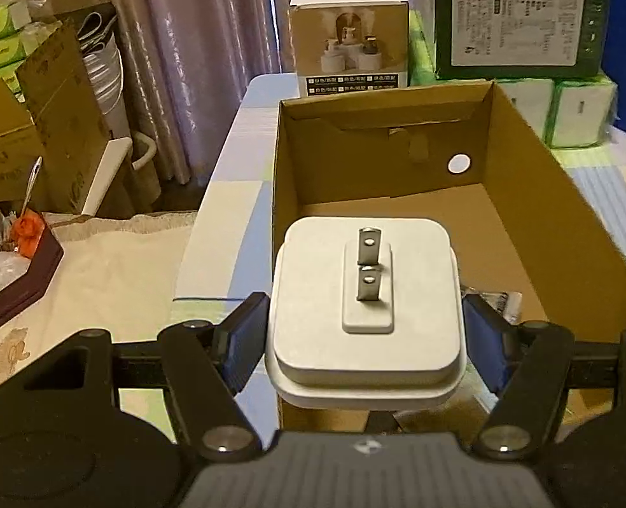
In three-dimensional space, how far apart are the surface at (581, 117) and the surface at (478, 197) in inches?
approximately 7.1 in
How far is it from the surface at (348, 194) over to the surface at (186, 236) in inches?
approximately 19.5 in
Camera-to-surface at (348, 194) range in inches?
approximately 19.7 in
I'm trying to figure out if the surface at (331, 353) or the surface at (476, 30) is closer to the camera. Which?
the surface at (331, 353)
